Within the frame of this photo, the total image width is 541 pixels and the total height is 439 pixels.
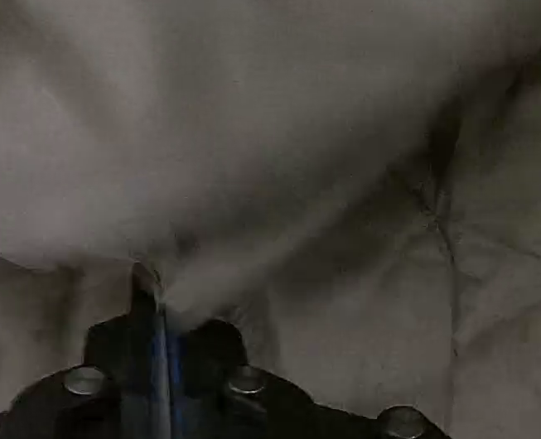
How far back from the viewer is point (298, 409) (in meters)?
0.080

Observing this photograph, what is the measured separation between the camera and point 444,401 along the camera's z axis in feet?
0.405

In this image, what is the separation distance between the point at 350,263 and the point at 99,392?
82mm

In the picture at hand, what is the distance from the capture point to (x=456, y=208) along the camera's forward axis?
13.8 centimetres

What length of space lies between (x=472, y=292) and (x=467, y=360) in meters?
0.018

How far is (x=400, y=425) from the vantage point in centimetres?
7.7

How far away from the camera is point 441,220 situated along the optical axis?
0.139m

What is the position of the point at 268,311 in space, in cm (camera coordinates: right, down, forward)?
(0.0, 2.6, 14.3)

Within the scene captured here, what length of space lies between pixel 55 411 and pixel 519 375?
11.0 cm

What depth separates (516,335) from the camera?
12.3cm

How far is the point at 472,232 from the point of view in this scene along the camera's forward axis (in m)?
0.135

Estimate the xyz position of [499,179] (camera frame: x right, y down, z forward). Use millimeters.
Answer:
(67, -9, 136)

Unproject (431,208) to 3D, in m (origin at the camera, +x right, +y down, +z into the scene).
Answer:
(0.046, -0.002, 0.141)

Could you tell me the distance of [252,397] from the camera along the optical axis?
83mm

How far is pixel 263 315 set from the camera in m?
0.143
